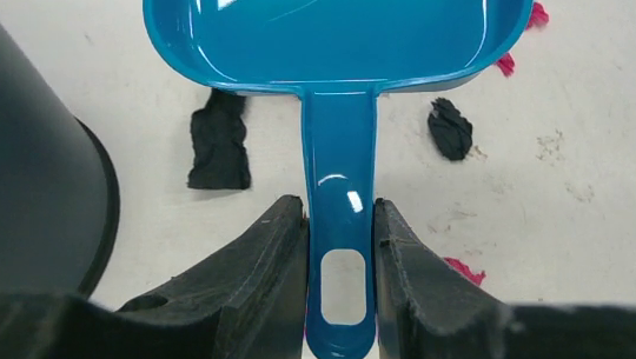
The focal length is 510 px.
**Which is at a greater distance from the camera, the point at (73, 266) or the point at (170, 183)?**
My answer is the point at (170, 183).

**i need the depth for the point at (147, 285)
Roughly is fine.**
Its depth is about 15in.

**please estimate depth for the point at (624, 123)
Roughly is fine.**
It's roughly 18in from the lens.

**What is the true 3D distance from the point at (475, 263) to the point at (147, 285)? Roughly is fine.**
Around 10in.

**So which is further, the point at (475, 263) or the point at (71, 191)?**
The point at (475, 263) is further.

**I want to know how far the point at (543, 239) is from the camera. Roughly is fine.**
The camera is 16in from the point at (543, 239).

